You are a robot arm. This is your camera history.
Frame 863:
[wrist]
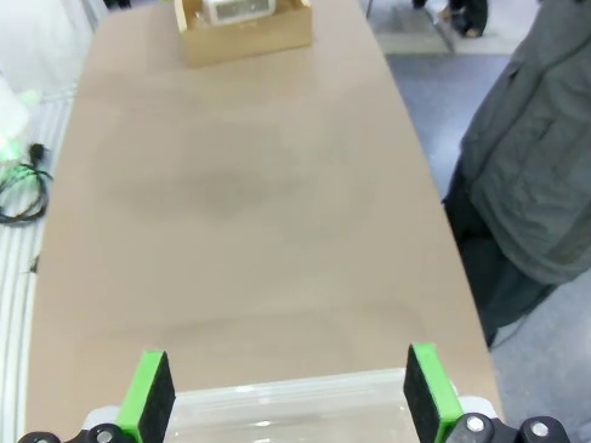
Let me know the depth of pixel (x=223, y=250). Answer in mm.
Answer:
583 mm
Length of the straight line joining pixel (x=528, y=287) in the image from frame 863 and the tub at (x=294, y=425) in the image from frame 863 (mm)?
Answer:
505 mm
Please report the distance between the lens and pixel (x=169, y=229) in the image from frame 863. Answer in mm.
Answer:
602 mm
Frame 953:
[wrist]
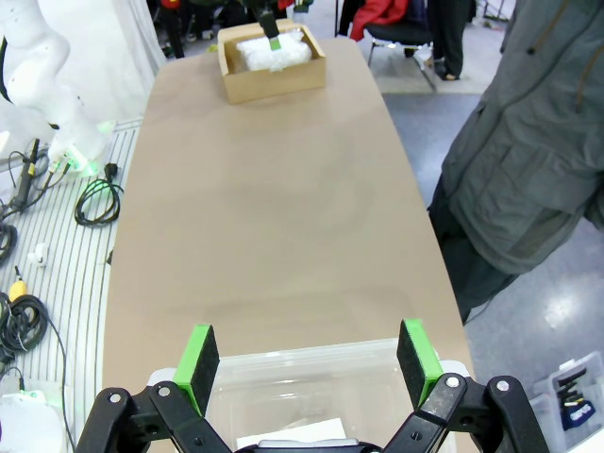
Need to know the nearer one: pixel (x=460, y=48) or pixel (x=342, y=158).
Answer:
pixel (x=342, y=158)
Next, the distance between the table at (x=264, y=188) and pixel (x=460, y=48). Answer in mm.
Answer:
2295 mm
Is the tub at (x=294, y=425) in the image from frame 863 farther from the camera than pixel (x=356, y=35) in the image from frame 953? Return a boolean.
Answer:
false
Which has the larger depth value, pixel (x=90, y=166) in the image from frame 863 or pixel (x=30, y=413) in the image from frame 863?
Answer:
pixel (x=90, y=166) in the image from frame 863
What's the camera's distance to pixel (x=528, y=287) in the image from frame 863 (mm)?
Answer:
719 mm
